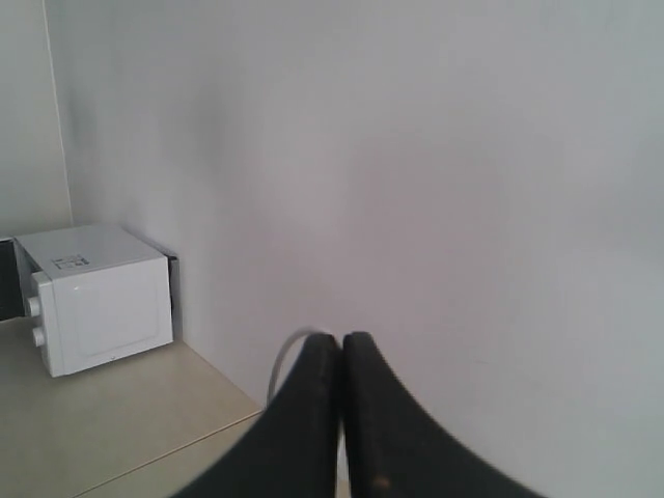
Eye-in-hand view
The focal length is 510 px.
1. Tell me the distance between pixel [438, 247] and the white box at [100, 301]. (Unit: mm) Tell me briefly.
~931 millimetres
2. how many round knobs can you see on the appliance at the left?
two knobs
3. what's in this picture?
a white microwave-like appliance sits on a tan surface against a pale wall, with dark gripper parts and a curved pale strip in the foreground.
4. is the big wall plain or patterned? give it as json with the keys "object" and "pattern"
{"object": "wall", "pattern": "plain"}
